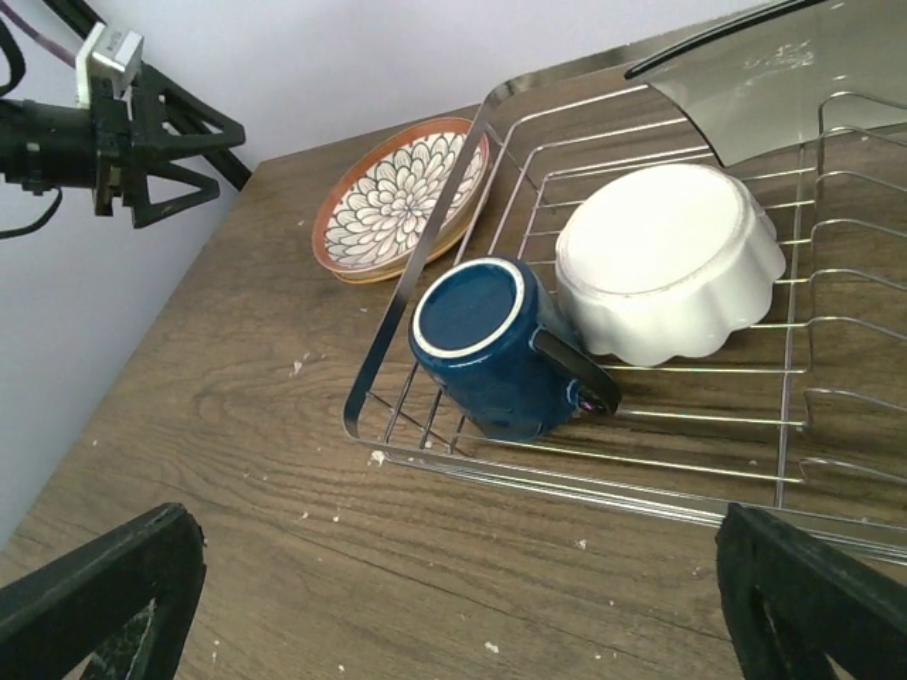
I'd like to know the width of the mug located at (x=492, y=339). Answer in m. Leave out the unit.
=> 0.079
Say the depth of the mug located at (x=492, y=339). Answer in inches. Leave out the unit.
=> 11.4
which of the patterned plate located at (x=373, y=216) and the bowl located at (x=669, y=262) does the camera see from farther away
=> patterned plate
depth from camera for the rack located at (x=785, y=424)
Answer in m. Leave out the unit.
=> 0.276
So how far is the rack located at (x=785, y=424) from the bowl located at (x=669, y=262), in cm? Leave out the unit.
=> 10.4
